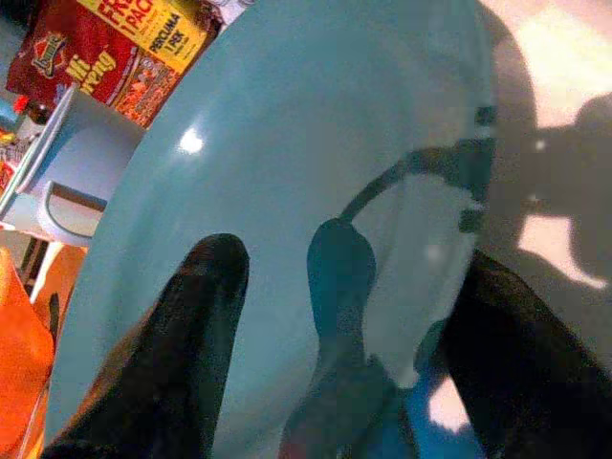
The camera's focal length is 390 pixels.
further back: the point at column 318, row 166 or the point at column 544, row 322:
the point at column 318, row 166
the point at column 542, row 339 depth from viewpoint:
0.062m
less depth (the point at column 553, row 227 vs the point at column 264, row 113):
the point at column 553, row 227
the point at column 609, row 74 camera range:
0.091m
depth reading for the point at column 540, row 123:
0.097m
the point at column 553, row 227 to the point at column 544, row 322 straight line:
0.033m
